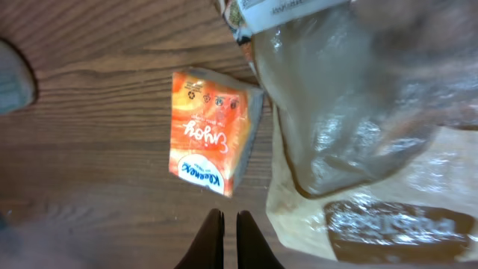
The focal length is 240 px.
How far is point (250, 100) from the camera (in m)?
0.140
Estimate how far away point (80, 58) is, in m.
0.195
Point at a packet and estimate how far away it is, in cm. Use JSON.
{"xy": [216, 107], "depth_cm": 14.0}
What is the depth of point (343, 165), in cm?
11.9
